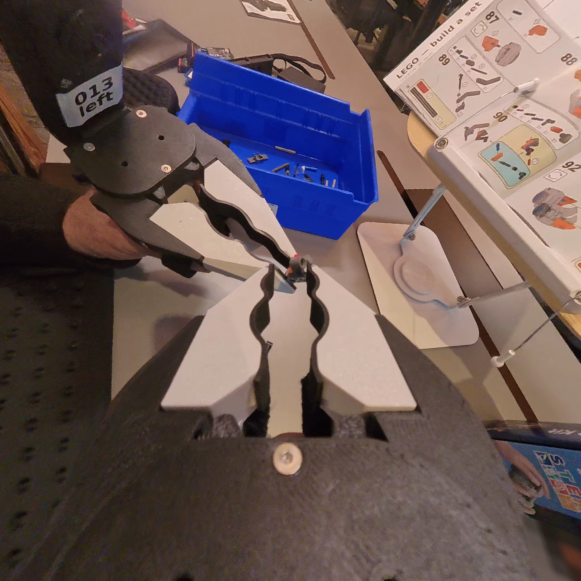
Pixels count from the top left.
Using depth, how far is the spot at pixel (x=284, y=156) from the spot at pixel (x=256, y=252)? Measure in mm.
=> roughly 221 mm
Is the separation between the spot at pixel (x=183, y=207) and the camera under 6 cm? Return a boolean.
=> False
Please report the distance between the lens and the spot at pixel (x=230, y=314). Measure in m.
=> Estimated at 0.094 m.
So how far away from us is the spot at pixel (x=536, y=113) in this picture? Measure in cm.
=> That's 23.3 cm.
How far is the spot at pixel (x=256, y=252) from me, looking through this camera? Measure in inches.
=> Around 14.4 in.
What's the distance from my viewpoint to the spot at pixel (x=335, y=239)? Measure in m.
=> It's about 0.405 m away.
